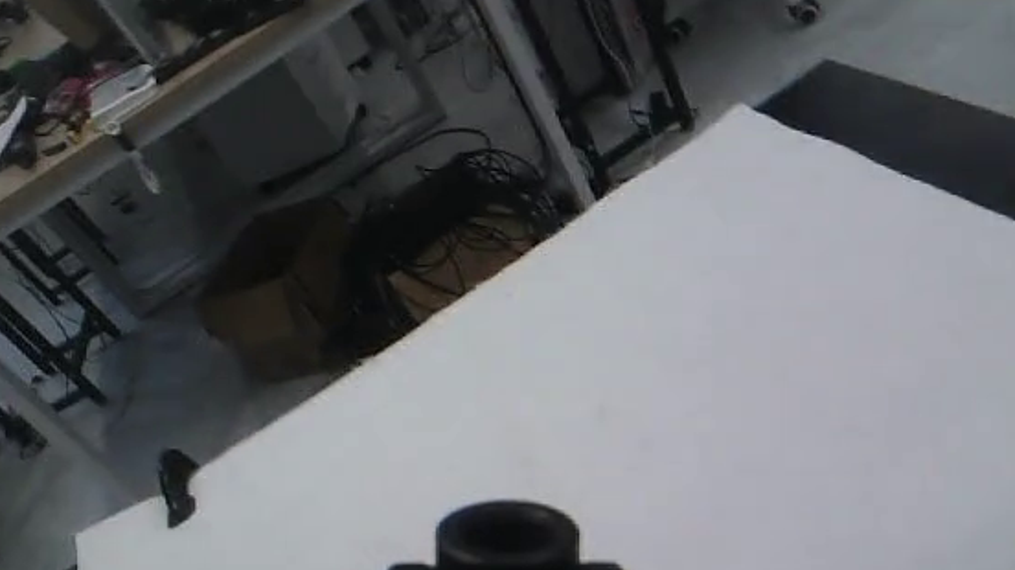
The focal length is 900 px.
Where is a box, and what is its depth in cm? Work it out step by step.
Location: (271, 302)
Edge pixels: (246, 367), (315, 200)
Size in the image = √((315 − 246)² + (367 − 200)²) = 181 px
Actual size ≈ 40.9 cm
Distance from the camera = focal length × actual size / size in the image = 900 × 40.9 / 181 = 203.4 cm
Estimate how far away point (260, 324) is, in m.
1.933
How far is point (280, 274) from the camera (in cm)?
201.5
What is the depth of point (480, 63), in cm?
273.9
